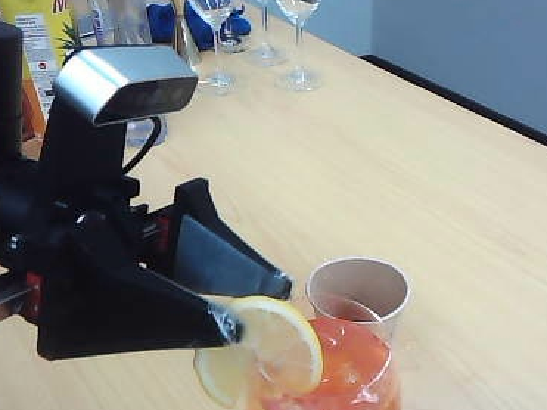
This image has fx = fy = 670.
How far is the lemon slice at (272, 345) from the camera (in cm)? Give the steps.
Actual size ~ 5.8 cm
Opposite edges: (195, 359), (317, 337)
Apparent size = sqrt((317 - 195)**2 + (359 - 337)**2) = 124 px
Depth = focal length * actual size / apparent size = 670 * 5.8 / 124 = 31.3 cm
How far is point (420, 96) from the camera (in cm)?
94.5
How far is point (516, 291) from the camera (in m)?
0.62
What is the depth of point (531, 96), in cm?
226.0
